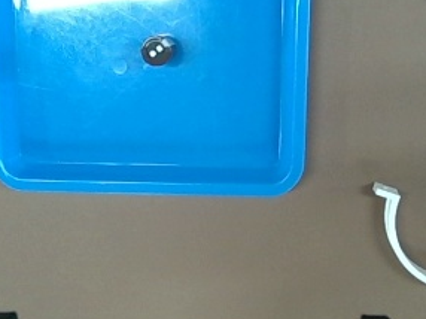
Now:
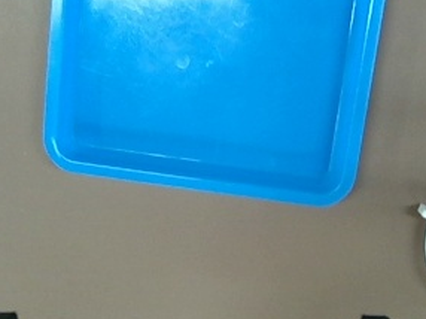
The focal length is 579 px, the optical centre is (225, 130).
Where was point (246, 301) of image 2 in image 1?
[214, 300]
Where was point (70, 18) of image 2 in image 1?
[2, 36]
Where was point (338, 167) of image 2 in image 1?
[287, 155]
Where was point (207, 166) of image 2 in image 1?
[158, 169]
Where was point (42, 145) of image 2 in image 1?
out of view
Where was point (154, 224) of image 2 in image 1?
[112, 233]
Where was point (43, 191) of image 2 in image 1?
out of view
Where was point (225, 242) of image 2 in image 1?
[185, 243]
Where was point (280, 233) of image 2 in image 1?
[239, 227]
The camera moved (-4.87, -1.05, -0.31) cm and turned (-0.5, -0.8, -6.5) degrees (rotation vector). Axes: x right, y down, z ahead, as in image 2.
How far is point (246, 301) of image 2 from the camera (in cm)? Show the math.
In image 1: (214, 300)
Lens distortion: small
Without the rotation = (214, 300) rotated by (0.5, 0.8, 6.5) degrees = (203, 293)
Disparity in x = 203 − 246 = -43 px
Pixels from centre = 203 − 225 = -22 px
Depth = (focal length × move right − pixels from centre × move ahead) / disparity = (579 × (-4.87) − (-22) × (-0.31)) / (-43) = (-2819.73 − 6.82) / (-43) = -2826.55 / (-43) = 65.7 cm
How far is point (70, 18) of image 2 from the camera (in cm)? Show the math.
In image 1: (2, 36)
Lens distortion: small
Without the rotation = (2, 36) rotated by (0.5, 0.8, 6.5) degrees = (23, 7)
Disparity in x = 23 − 70 = -47 px
Pixels from centre = 23 − 225 = -202 px
Depth = (focal length × move right − pixels from centre × move ahead) / disparity = (579 × (-4.87) − (-202) × (-0.31)) / (-47) = (-2819.73 − 62.62) / (-47) = -2882.35 / (-47) = 61.3 cm
